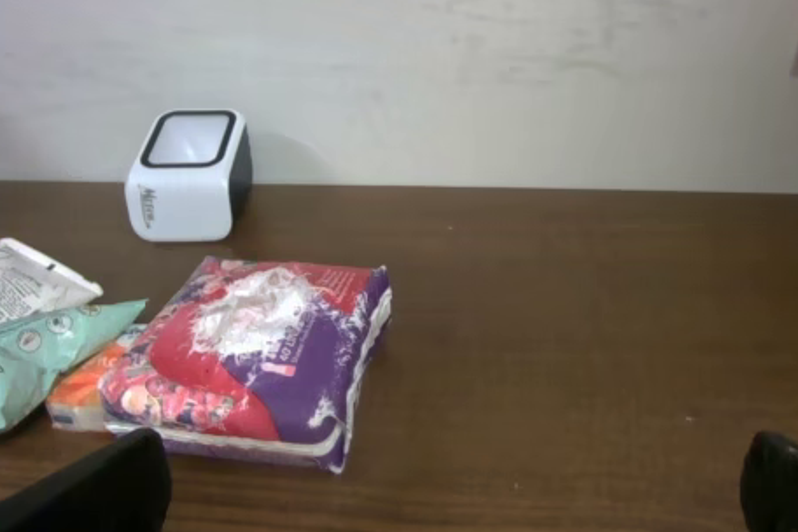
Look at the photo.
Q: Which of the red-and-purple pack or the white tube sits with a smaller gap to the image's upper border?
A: The white tube
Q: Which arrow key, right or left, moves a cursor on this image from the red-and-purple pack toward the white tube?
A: Left
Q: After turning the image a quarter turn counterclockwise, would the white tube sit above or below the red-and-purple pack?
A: Below
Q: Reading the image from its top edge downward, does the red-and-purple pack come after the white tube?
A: Yes
